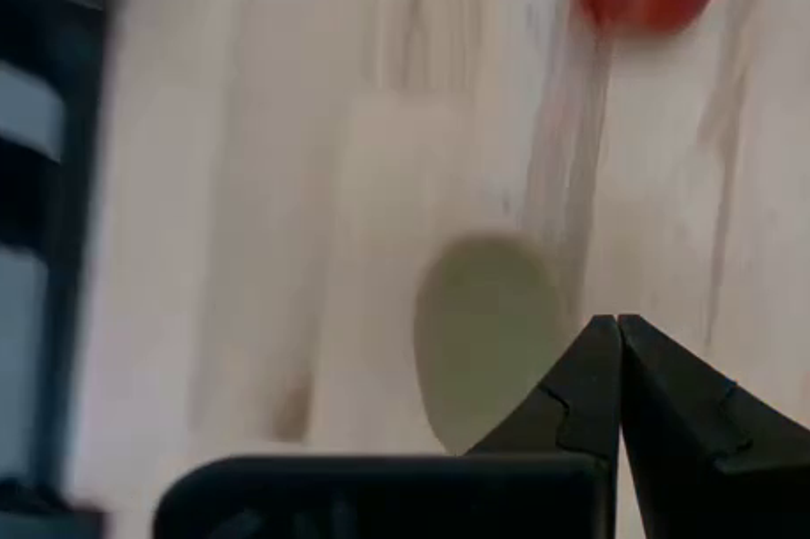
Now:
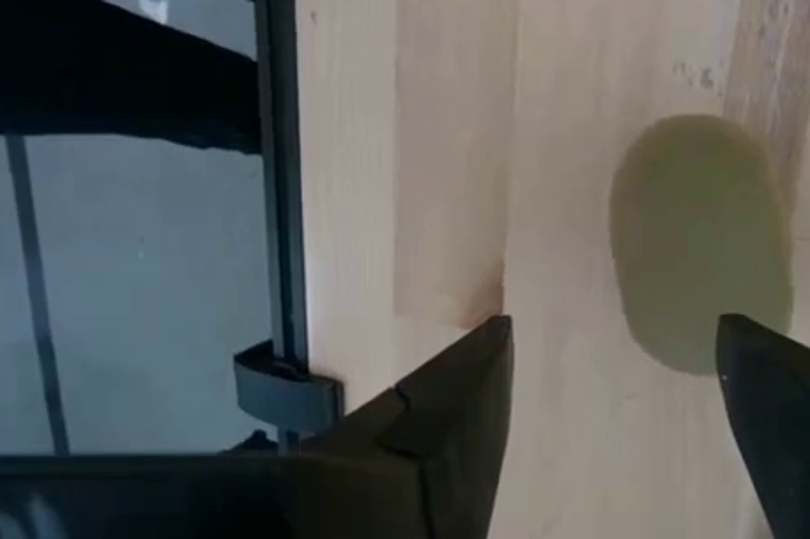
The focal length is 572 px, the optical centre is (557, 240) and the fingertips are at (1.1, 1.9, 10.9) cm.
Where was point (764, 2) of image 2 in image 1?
[552, 147]
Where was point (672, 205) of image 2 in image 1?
[469, 309]
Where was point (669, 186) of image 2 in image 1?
[467, 293]
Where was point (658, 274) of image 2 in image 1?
[455, 371]
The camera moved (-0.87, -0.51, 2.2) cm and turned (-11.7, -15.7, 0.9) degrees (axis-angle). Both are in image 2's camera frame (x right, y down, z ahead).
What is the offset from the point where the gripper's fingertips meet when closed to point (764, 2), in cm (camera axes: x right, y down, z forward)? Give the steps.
Match in image 1: (552, 147)
Lens distortion: small
Without the rotation = (552, 147) rotated by (11.7, 15.7, -0.9) degrees = (715, 13)
Parallax in x = 715 − 764 = -49 px
Pixels from centre = 715 − 557 = 158 px
Depth = (focal length × move right − pixels from centre × move ahead) / parallax = (572 × (-0.87) − 158 × 2.2) / (-49) = (-497.64 − 347.6) / (-49) = -845.24 / (-49) = 17.2 cm
Right of the camera = (x − centre x) × depth / focal length = (764 − 557) × 17.2 / 572 = 6.2 cm
Down from the camera = (y − centre y) × depth / focal length = (2 − 240) × 17.2 / 572 = -7.2 cm
Offset = (right, down, depth) − fingertips = (6.2, -7.2, 17.2) − (1.1, 1.9, 10.9) = (5.1, -9.1, 6.3) cm
Between the fingers? no
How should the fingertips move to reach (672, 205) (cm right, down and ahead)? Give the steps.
Match in image 1: (469, 309)
Lens distortion: small
Without the rotation = (469, 309) rotated by (11.7, 15.7, -0.9) degrees = (628, 191)
Parallax in x = 628 − 672 = -44 px
Pixels from centre = 628 − 557 = 71 px
Depth = (focal length × move right − pixels from centre × move ahead) / parallax = (572 × (-0.87) − 71 × 2.2) / (-44) = (-497.64 − 156.2) / (-44) = -653.84 / (-44) = 14.9 cm
Right of the camera = (x − centre x) × depth / focal length = (672 − 557) × 14.9 / 572 = 3.0 cm
Down from the camera = (y − centre y) × depth / focal length = (205 − 240) × 14.9 / 572 = -0.9 cm
Offset = (right, down, depth) − fingertips = (3.0, -0.9, 14.9) − (1.1, 1.9, 10.9) = (1.9, -2.8, 4.0) cm
Between the fingers? no
